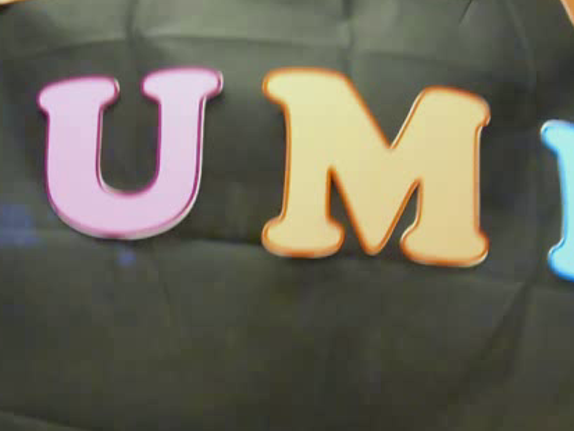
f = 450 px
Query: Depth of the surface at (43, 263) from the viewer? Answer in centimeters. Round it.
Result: 60 cm.
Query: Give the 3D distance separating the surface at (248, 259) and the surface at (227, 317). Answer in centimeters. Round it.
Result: 10 cm.
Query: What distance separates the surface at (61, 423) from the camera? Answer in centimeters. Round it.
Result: 55 cm.
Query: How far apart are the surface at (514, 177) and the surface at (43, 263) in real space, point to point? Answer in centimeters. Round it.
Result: 76 cm.
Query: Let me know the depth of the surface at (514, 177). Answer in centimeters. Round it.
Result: 64 cm.
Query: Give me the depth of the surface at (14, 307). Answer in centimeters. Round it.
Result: 58 cm.
